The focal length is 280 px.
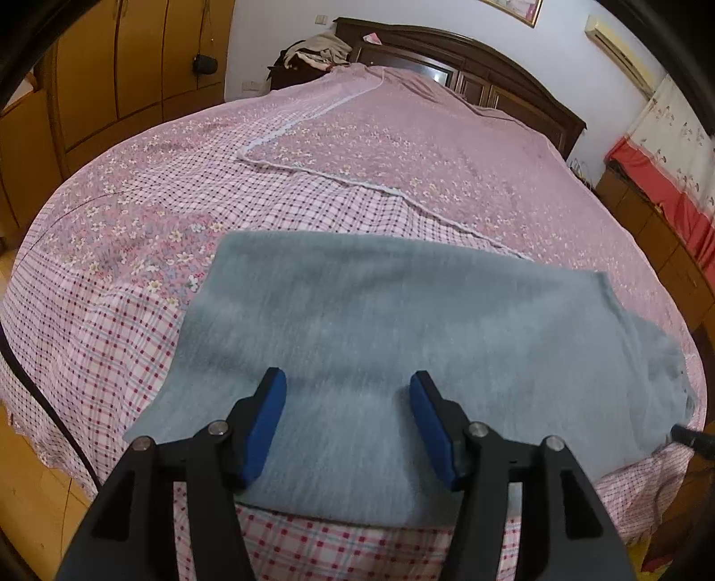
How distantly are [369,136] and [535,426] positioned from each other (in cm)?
41.5

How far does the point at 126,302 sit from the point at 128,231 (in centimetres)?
7.1

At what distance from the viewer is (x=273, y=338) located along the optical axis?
12.8 centimetres

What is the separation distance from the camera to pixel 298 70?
136.8 centimetres

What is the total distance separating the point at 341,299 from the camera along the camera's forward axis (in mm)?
145

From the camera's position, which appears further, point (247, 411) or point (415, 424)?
point (415, 424)

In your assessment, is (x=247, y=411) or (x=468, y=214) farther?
(x=468, y=214)

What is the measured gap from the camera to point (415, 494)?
88mm

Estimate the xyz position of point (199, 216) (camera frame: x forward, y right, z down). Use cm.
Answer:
(17.6, -11.1, -6.3)

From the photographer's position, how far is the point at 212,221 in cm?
17.7

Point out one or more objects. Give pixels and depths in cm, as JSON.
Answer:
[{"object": "cotton bedspread", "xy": [112, 313], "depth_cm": 11.1}, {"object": "bed", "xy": [358, 148], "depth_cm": 31.3}, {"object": "pants", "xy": [402, 340], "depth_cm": 13.7}]

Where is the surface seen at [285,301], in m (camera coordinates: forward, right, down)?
(0.141, -0.033, 0.000)

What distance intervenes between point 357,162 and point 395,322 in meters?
0.21

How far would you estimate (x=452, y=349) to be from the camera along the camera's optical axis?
0.454ft

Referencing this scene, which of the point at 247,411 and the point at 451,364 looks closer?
the point at 247,411

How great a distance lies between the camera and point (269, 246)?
15.4cm

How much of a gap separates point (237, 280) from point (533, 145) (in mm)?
1863

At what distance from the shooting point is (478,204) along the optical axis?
0.28 meters
